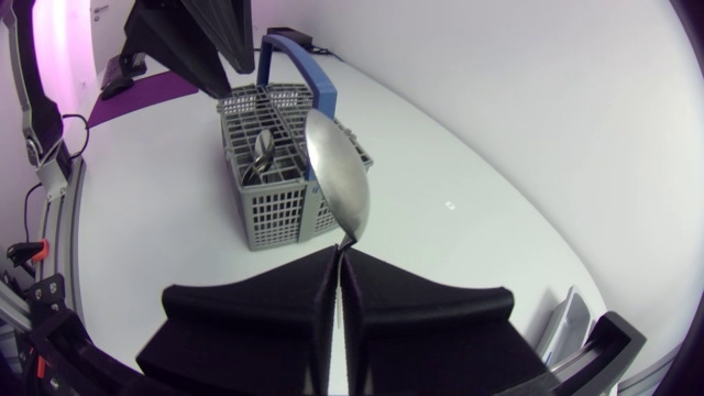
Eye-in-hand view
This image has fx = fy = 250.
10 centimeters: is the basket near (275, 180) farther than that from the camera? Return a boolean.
true

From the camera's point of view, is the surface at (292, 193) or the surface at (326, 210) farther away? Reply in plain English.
Depth comparison of the surface at (326, 210) and the surface at (292, 193): the farther is the surface at (326, 210).

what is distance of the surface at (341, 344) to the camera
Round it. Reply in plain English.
The depth at the surface at (341, 344) is 24 centimeters.

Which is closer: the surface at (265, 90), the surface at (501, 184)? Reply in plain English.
In the depth comparison of the surface at (265, 90) and the surface at (501, 184), the closer one is the surface at (265, 90).

